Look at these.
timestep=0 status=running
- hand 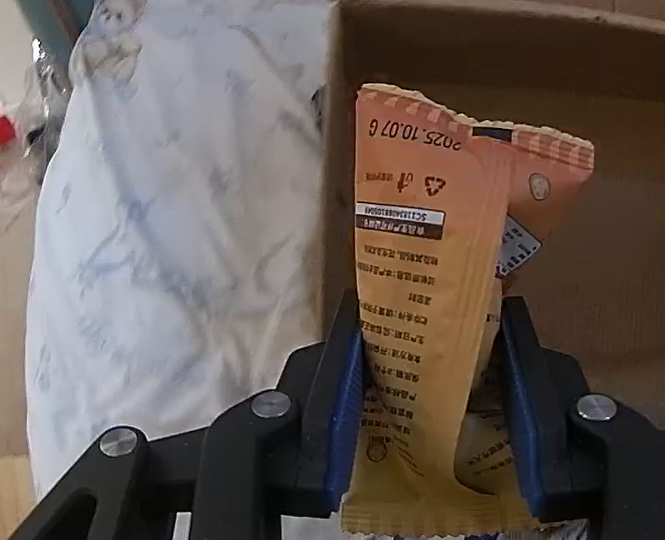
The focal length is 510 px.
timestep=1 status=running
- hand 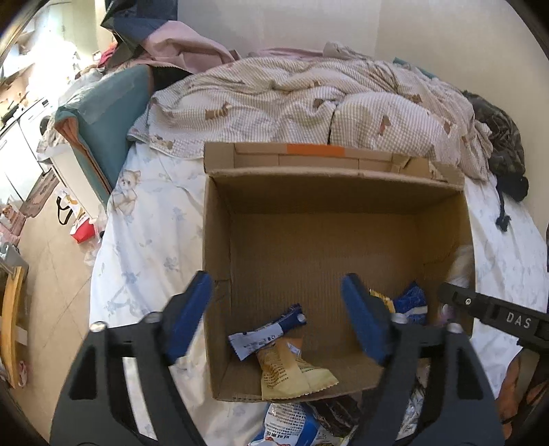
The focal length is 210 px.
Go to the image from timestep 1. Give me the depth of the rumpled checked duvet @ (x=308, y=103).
42.5 cm
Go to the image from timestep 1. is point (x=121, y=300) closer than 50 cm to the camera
yes
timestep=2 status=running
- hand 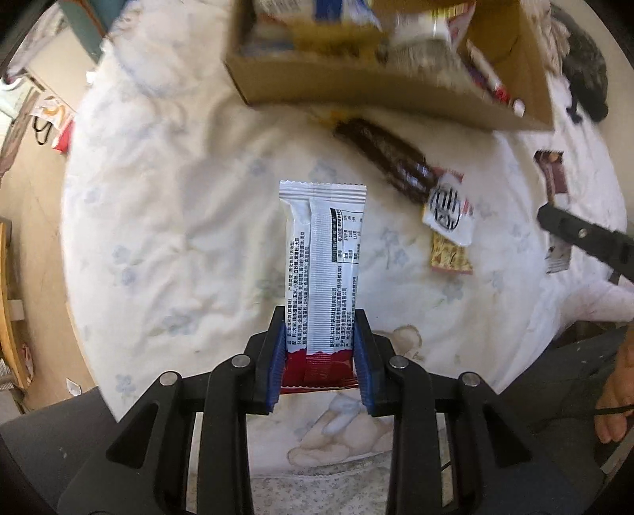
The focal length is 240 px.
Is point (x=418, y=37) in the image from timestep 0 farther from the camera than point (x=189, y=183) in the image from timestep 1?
no
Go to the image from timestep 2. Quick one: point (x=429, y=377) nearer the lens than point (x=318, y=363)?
yes
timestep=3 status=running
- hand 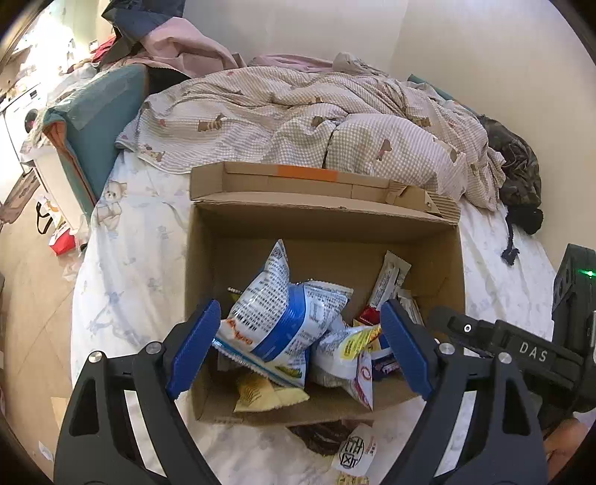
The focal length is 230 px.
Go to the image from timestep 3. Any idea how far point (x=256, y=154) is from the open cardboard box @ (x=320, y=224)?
31.7 cm
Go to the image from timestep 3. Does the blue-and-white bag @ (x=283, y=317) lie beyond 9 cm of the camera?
yes
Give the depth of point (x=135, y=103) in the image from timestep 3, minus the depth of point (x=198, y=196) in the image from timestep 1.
9.8 cm
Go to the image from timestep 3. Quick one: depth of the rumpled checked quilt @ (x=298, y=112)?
48.5 cm
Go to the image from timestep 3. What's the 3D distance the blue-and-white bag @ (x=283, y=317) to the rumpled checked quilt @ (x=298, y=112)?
48.3 cm
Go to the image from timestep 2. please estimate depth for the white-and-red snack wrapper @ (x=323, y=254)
10.1 cm
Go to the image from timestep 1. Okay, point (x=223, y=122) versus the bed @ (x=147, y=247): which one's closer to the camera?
the bed @ (x=147, y=247)
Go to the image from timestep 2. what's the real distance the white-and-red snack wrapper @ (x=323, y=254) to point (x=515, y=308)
22.3 cm
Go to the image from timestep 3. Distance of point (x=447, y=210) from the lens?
24.5 cm
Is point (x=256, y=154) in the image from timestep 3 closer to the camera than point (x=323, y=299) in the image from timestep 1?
no
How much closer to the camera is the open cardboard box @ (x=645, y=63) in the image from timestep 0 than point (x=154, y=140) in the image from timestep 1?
18.4 cm
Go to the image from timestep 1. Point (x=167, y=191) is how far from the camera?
36.2 cm
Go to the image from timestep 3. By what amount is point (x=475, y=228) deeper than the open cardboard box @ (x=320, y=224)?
24.3 cm
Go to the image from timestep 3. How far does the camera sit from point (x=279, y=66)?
98.7 cm
